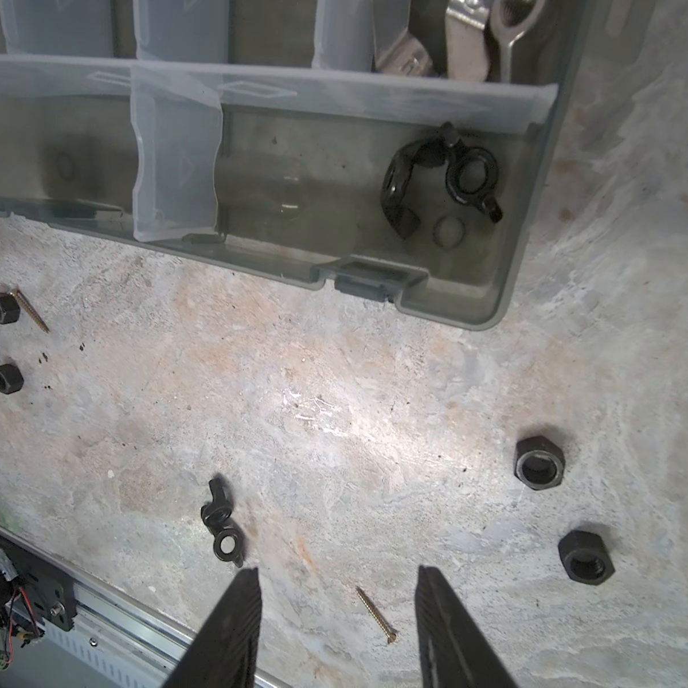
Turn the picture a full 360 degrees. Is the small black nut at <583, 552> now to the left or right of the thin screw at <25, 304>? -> Right
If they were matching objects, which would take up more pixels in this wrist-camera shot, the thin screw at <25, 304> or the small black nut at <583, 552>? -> The small black nut
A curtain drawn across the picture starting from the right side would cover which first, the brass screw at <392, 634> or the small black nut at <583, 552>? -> The small black nut
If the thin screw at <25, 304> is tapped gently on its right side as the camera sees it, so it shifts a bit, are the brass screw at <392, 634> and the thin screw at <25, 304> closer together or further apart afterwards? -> Further apart
